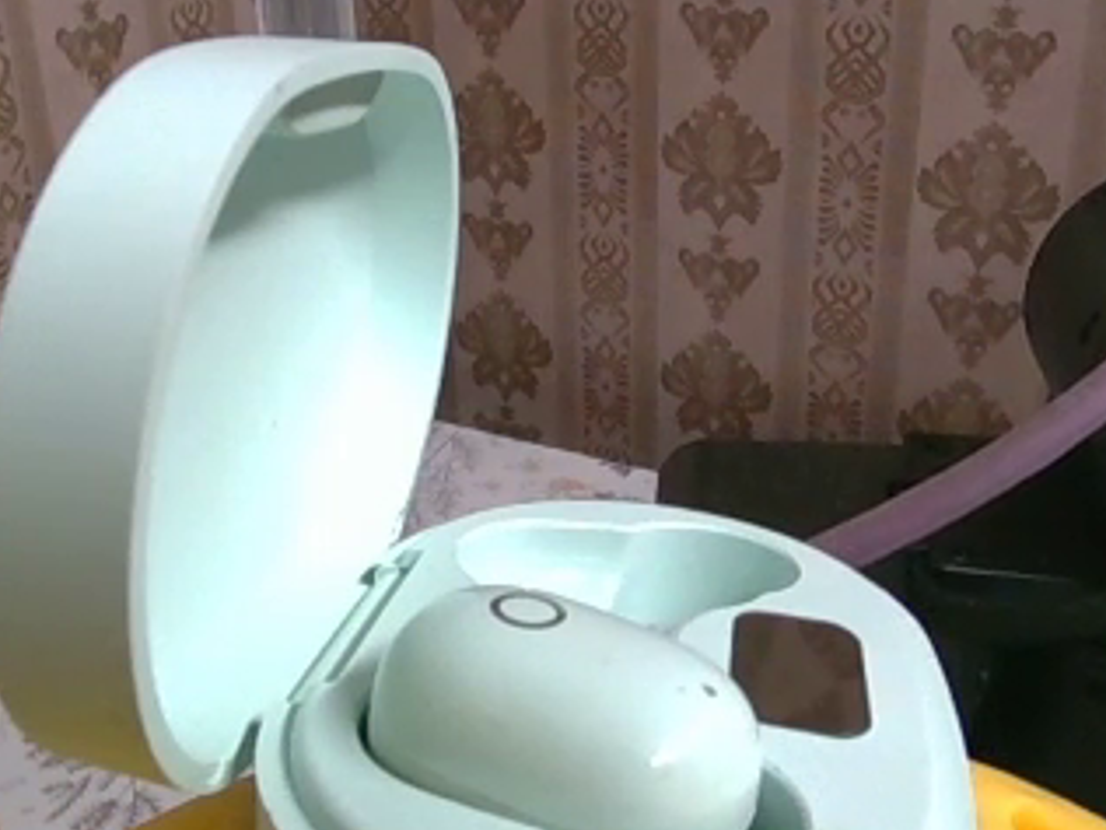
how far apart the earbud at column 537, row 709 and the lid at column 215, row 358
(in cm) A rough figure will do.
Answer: 3
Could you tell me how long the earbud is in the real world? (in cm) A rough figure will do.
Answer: 2
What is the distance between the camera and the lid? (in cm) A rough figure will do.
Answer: 9
